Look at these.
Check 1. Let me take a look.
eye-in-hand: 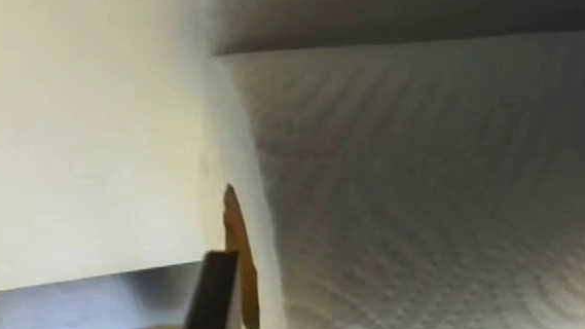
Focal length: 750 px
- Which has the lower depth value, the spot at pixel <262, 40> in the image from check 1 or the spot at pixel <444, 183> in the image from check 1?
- the spot at pixel <444, 183> in the image from check 1
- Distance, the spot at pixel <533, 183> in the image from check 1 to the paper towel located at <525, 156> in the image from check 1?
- 0.8cm
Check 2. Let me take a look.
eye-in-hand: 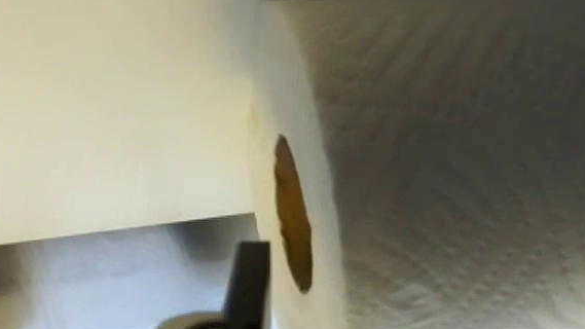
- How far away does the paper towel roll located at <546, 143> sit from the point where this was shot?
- 18.6cm
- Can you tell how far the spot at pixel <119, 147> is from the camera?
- 24.9cm
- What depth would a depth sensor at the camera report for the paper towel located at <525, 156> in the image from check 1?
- 20.3cm
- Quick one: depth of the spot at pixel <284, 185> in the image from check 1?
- 18.4cm
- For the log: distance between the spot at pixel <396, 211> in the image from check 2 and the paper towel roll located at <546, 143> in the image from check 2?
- 4.3cm
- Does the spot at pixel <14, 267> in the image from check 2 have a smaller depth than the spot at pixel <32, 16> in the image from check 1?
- no
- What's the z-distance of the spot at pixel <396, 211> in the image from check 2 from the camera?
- 17.4cm
